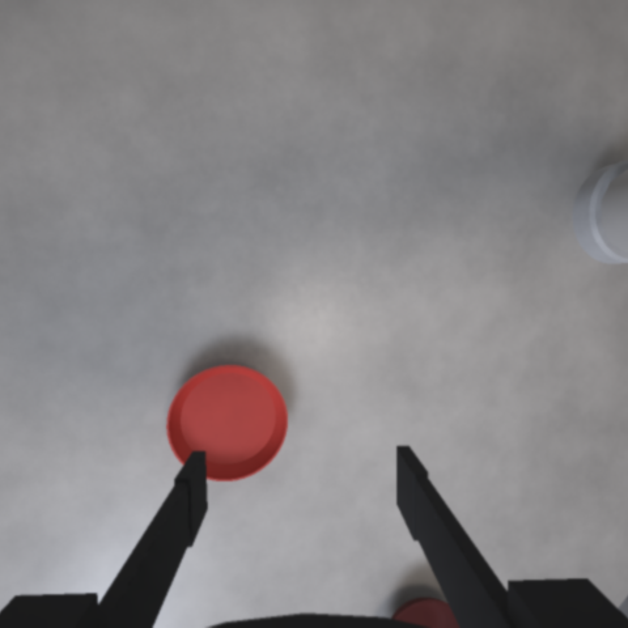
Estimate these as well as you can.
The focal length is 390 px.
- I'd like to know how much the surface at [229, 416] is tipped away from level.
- 0 degrees
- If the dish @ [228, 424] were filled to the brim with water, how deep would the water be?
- 0.5 inches
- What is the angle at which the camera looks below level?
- 78 degrees
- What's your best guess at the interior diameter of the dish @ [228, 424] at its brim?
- 3.5 inches
